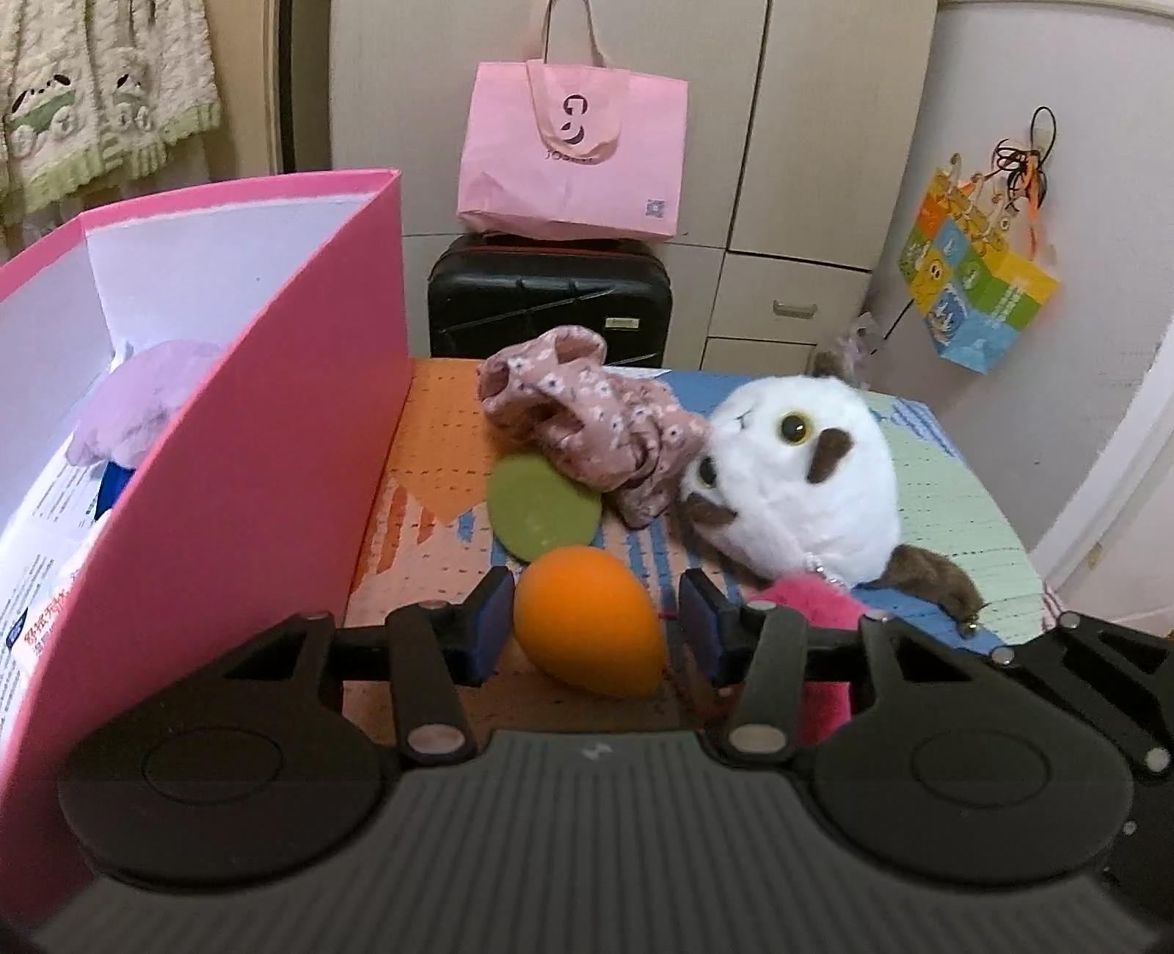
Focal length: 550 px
Prompt: What is the 3D position of the orange egg-shaped sponge relative to the camera, given as x, y, z in cm with axes x forward, y left, z up?
Response: [13.3, 0.2, -4.1]

